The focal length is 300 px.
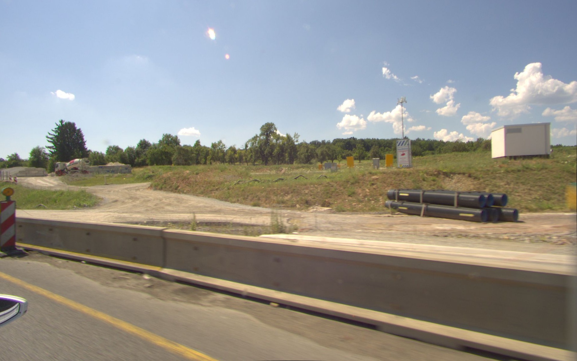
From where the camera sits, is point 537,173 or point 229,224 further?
point 537,173

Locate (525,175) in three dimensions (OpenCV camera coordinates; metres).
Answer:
(18.46, -0.82, 23.05)

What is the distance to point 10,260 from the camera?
6.23 m

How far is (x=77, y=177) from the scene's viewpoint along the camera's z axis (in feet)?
177

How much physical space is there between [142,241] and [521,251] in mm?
8583

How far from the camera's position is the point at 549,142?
27.2m

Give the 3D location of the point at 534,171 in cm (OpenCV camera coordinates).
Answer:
(1936, -111, 2329)

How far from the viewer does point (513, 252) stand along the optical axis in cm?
694

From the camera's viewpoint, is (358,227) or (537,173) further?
(537,173)

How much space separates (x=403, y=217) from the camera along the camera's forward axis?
58.9 feet

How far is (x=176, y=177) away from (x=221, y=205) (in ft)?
40.7

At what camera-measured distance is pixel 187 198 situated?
27202 millimetres

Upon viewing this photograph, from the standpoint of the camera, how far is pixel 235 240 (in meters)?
8.66

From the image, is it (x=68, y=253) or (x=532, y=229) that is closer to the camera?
(x=68, y=253)

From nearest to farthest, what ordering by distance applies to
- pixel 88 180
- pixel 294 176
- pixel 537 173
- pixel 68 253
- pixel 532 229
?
pixel 68 253 → pixel 532 229 → pixel 537 173 → pixel 294 176 → pixel 88 180

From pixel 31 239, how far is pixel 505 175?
28.2 m

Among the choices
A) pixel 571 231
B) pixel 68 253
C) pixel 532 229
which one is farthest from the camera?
pixel 532 229

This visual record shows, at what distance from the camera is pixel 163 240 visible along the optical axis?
16.5 feet

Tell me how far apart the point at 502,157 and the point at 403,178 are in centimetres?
1237

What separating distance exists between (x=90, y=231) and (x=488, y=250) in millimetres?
9252

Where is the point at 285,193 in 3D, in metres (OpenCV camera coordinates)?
(-0.26, 0.63, 24.52)

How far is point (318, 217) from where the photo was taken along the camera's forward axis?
17.7m

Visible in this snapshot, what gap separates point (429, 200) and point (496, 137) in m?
18.0
